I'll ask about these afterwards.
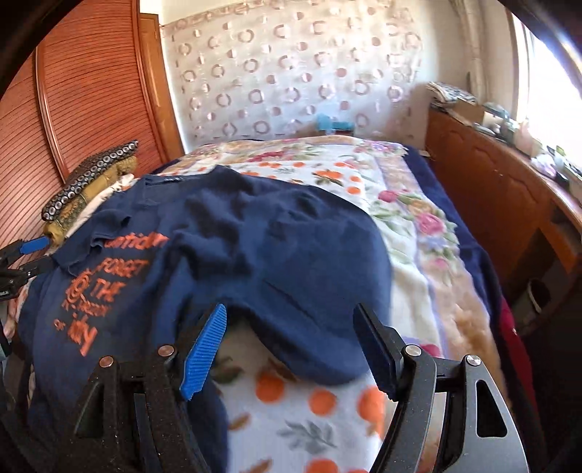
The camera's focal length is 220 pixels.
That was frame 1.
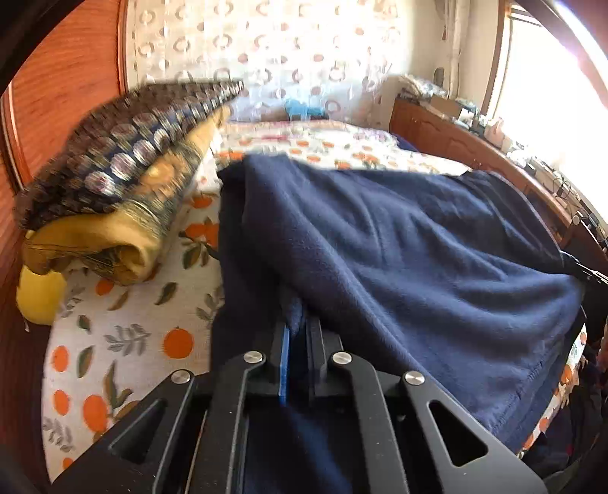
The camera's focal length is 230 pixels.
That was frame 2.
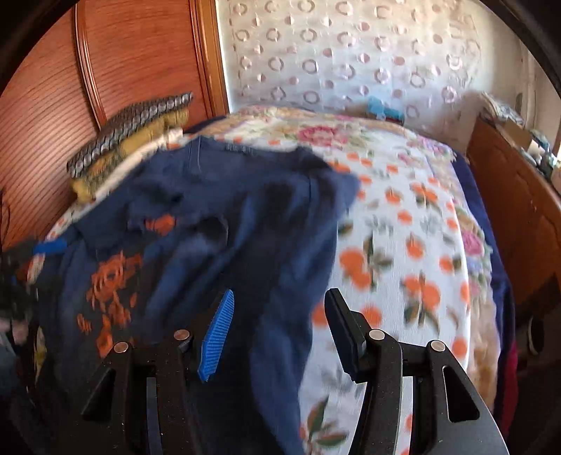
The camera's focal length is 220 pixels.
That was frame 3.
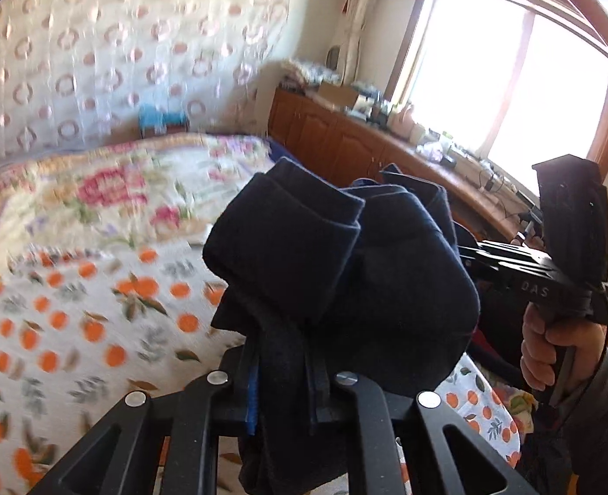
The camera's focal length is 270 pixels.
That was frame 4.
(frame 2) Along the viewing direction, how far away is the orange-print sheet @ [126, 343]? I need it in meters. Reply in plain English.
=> It's about 0.115 m away.
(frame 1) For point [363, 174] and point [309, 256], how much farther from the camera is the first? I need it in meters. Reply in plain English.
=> That's about 0.621 m.
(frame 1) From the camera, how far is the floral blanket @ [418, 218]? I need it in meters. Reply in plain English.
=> Somewhere near 0.530 m.
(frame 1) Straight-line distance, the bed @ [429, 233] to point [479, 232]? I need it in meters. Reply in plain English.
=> That's roughly 0.960 m.
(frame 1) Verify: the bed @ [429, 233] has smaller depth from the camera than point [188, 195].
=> Nope
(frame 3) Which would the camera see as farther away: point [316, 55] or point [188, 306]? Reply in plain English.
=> Point [316, 55], it's more distant.
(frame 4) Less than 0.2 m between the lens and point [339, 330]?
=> Yep
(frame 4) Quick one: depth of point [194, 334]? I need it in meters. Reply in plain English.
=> Roughly 0.227 m.
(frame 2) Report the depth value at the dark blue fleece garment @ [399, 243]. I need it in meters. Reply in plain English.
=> The camera is 0.172 m from the dark blue fleece garment @ [399, 243].
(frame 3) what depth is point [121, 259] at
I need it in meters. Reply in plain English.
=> Roughly 0.206 m.
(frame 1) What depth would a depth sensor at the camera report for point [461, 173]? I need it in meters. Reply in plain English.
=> 1.176 m or so.
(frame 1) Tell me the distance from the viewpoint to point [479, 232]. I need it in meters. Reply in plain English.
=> Roughly 1.014 m.
